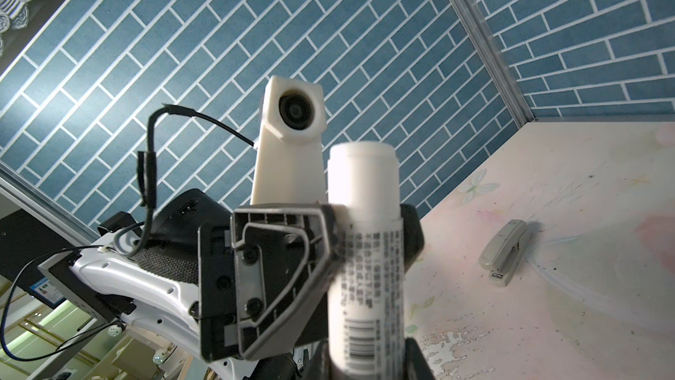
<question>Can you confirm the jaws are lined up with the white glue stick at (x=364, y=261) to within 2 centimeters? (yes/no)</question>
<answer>no</answer>
